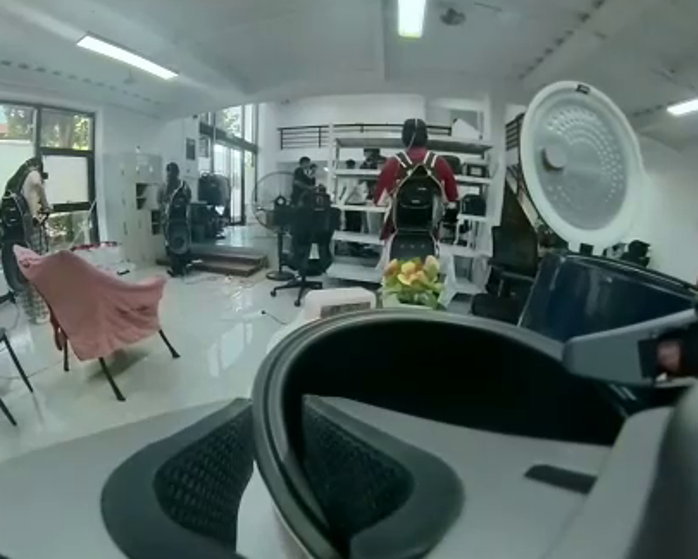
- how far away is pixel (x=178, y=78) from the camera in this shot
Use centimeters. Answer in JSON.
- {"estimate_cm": 253.5}
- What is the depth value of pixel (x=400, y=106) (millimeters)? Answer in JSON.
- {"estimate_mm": 4194}
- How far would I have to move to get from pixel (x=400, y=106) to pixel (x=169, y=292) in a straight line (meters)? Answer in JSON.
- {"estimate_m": 4.732}
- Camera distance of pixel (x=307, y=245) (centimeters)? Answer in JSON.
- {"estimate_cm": 256.3}
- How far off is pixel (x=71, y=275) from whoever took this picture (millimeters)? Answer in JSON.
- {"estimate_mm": 719}
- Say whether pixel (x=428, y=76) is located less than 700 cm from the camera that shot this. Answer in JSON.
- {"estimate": true}
